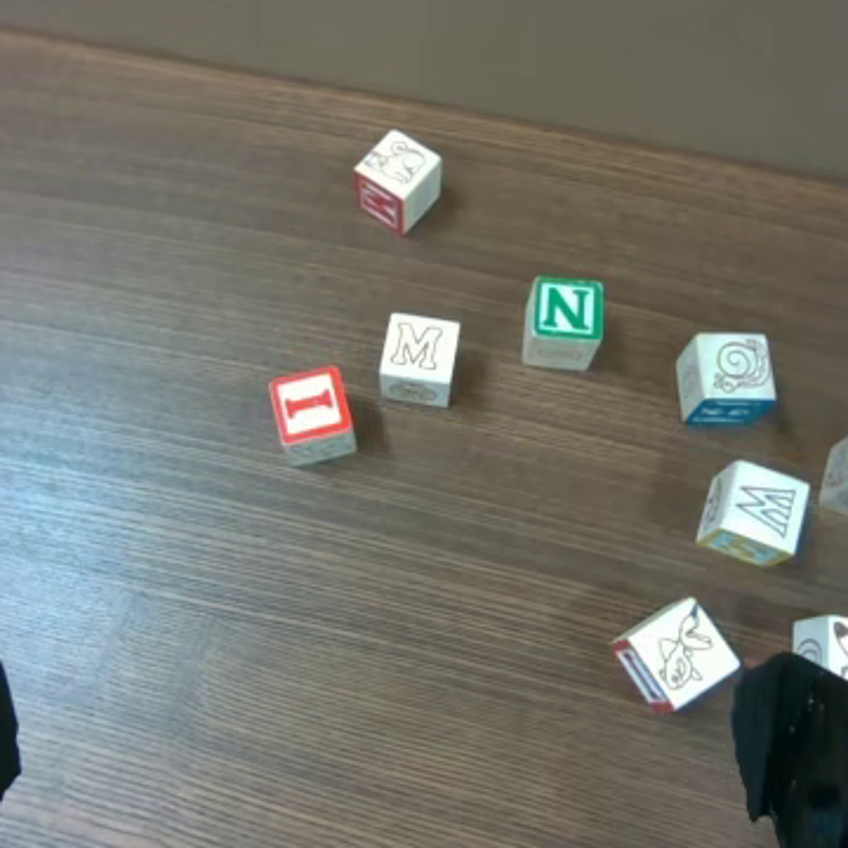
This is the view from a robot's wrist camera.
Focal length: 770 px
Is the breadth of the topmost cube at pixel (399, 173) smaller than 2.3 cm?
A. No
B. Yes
A

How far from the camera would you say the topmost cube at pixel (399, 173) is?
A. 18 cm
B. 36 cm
B

